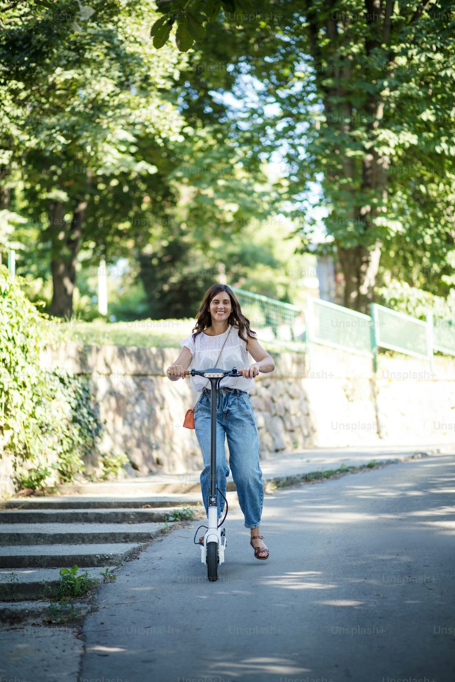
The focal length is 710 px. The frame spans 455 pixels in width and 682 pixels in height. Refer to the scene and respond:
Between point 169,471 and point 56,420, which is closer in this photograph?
point 56,420

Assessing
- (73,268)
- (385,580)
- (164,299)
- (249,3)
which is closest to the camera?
(385,580)

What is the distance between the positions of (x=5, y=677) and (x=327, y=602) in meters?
1.71

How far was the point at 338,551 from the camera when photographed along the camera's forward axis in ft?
16.4

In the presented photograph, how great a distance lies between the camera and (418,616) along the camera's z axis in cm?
357

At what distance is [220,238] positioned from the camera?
82.5ft

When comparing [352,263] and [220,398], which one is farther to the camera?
[352,263]

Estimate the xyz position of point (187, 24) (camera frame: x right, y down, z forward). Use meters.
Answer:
(-0.29, -2.29, 5.17)

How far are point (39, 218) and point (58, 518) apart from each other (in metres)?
13.8

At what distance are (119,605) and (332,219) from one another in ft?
40.0

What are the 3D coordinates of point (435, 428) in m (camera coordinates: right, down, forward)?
(4.62, 1.94, 15.90)

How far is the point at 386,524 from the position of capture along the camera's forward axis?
5.76 meters

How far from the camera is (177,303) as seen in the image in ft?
81.5

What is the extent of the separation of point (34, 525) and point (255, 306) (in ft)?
25.6

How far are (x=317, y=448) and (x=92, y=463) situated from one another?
208 inches

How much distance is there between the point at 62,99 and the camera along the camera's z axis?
1228 cm

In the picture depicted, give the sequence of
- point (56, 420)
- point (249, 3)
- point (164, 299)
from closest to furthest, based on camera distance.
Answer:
point (249, 3) → point (56, 420) → point (164, 299)

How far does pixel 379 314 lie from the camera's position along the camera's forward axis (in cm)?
1488

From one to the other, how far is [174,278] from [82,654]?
22429 millimetres

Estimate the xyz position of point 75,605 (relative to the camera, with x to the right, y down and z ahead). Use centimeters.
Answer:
(-86, 150, 405)

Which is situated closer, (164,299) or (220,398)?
(220,398)

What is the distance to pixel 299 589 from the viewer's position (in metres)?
4.16

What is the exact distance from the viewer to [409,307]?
16922 millimetres
